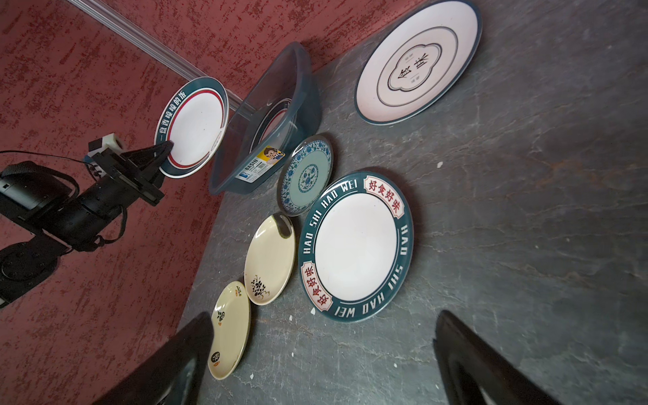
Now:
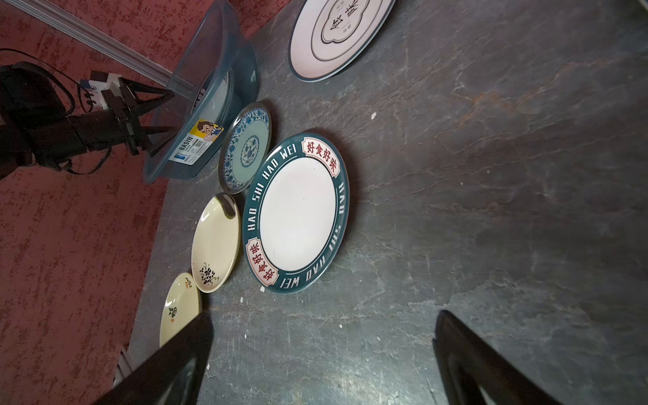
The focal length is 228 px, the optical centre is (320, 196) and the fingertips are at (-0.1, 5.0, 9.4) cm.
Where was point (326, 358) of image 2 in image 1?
[378, 395]
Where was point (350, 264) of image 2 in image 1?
[408, 305]
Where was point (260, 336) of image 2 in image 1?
[308, 357]
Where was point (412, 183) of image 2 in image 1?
[481, 237]
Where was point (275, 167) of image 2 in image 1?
[334, 198]
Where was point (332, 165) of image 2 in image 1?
[395, 206]
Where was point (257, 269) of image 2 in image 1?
[311, 292]
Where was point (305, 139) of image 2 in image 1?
[368, 177]
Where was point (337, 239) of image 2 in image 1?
[397, 279]
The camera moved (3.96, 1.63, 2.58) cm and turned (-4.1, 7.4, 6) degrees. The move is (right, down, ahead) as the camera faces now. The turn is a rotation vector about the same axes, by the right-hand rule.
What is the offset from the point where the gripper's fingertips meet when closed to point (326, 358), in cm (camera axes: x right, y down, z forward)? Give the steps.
Same point in image 1: (378, 395)
Lens distortion: small
Without the rotation = (378, 395) rotated by (4.1, -7.4, -6) degrees = (363, 358)
Parallax in x = 363 - 326 = 37 px
Pixels from centre = 363 - 320 = 43 px
Depth = (focal length * move right - pixels from centre * move ahead) / parallax = (228 * 3.96 - 43 * 2.58) / 37 = (902.88 - 110.94) / 37 = 791.94 / 37 = 21.4 cm
Right of the camera: about 0.6 cm
Down from the camera: about 14.3 cm
Offset = (right, down, depth) - fingertips = (0.6, 14.3, 21.4) - (-0.1, 5.0, 9.4) = (0.7, 9.3, 12.0) cm
Between the fingers? no
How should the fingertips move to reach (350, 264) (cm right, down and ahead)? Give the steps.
Same point in image 1: (408, 305)
Lens distortion: small
Without the rotation = (408, 305) rotated by (4.1, -7.4, -6) degrees = (383, 274)
Parallax in x = 383 - 350 = 33 px
Pixels from centre = 383 - 320 = 63 px
Depth = (focal length * move right - pixels from centre * move ahead) / parallax = (228 * 3.96 - 63 * 2.58) / 33 = (902.88 - 162.54) / 33 = 740.34 / 33 = 22.4 cm
Right of the camera: about 3.0 cm
Down from the camera: about 6.2 cm
Offset = (right, down, depth) - fingertips = (3.0, 6.2, 22.4) - (-0.1, 5.0, 9.4) = (3.1, 1.2, 13.0) cm
Between the fingers? no
